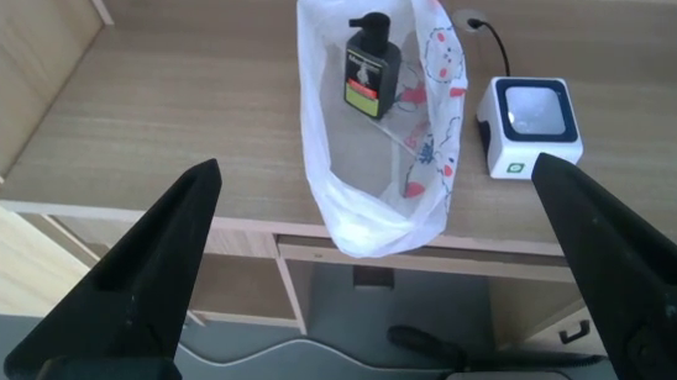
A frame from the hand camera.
### What's the distance from my viewpoint to the bag?
The bag sits 35.2 centimetres from the camera.

### Checking: how far is the spot at pixel (82, 306) from my camera right now?
Relative to the camera, the spot at pixel (82, 306) sits at a depth of 7.7 centimetres.

### Along the viewing direction, how far away is the spot at pixel (316, 293)?
Looking through the camera, the spot at pixel (316, 293) is about 108.0 centimetres away.

